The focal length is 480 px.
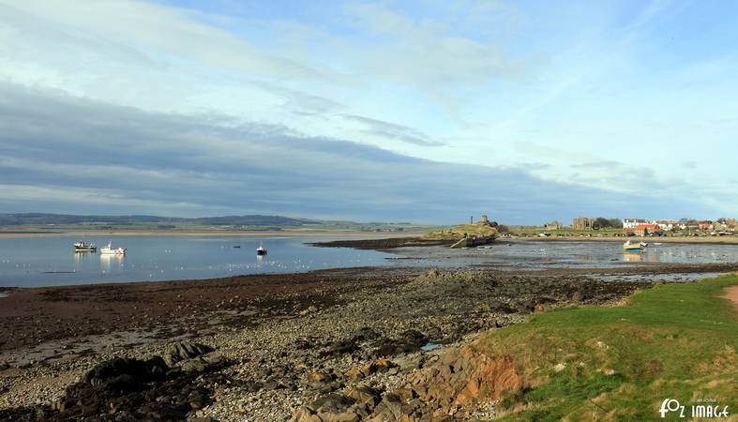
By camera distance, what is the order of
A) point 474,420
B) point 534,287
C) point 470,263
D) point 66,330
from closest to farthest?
point 474,420
point 66,330
point 534,287
point 470,263

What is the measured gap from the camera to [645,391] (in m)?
11.1

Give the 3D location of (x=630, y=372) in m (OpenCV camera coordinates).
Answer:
(7.04, 4.35, 13.03)

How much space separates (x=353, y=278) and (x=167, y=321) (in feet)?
91.8

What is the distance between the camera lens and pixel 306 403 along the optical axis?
1510 cm

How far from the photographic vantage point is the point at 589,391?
1216cm

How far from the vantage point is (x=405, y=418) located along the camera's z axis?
42.8 ft

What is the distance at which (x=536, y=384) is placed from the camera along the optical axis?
1333cm

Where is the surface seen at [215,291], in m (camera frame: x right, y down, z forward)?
(-15.23, 7.94, 47.97)

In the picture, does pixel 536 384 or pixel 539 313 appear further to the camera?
pixel 539 313

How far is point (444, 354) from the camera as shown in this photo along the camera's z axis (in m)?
17.6

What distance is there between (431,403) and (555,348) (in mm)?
4135

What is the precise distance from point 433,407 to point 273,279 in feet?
156

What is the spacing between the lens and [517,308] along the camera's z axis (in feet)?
105

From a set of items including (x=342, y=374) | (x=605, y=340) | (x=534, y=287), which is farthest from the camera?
(x=534, y=287)

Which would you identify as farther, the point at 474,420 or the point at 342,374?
the point at 342,374

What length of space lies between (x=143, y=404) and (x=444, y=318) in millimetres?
18201

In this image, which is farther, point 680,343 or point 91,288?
point 91,288

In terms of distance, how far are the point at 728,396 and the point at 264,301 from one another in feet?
117

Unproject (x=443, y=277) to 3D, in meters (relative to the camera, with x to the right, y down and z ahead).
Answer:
(7.43, 6.63, 48.59)

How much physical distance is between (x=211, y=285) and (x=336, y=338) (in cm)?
3202

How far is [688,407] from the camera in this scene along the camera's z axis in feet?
31.5

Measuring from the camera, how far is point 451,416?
12.7 meters
